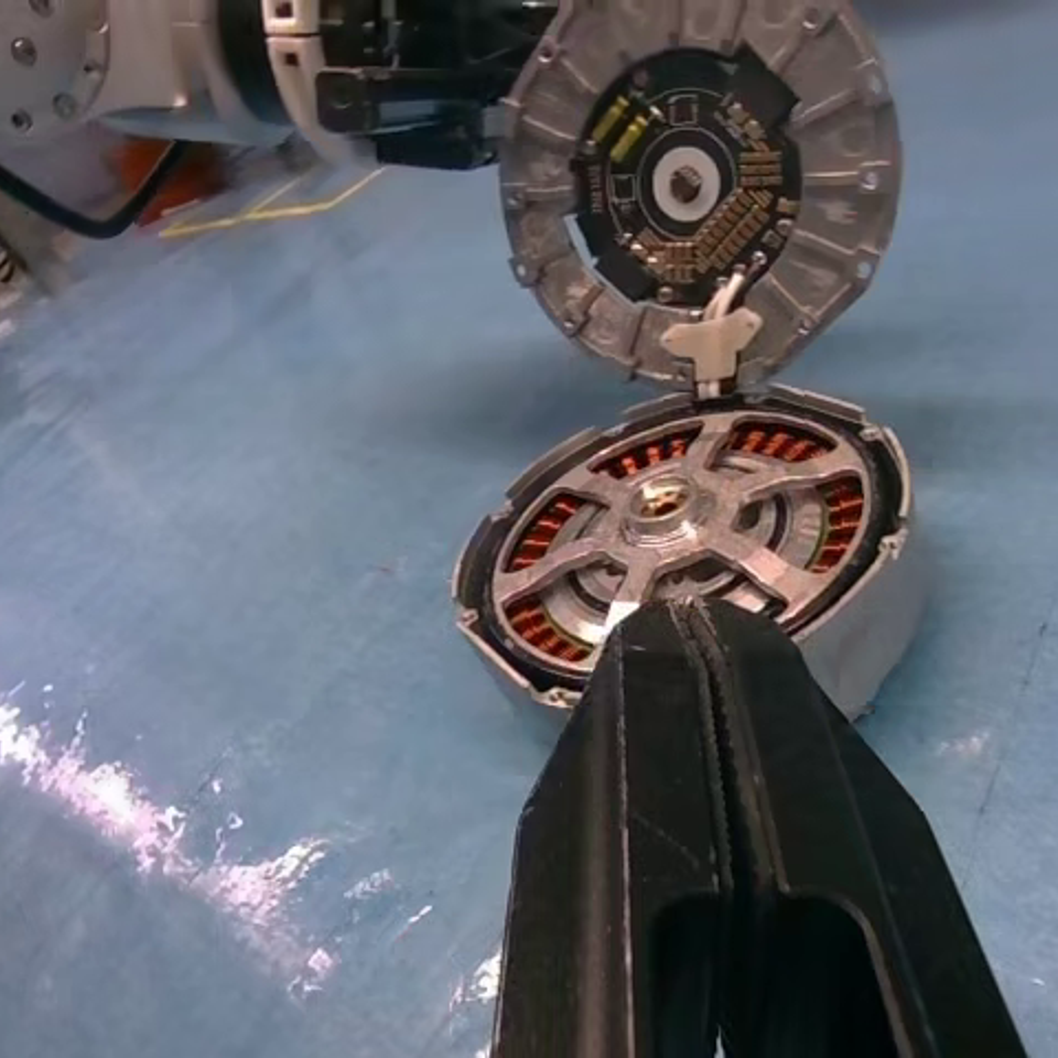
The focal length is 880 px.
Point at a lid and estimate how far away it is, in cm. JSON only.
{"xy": [704, 148], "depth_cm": 19.7}
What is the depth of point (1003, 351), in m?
0.24
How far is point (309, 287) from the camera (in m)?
0.51
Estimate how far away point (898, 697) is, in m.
0.17
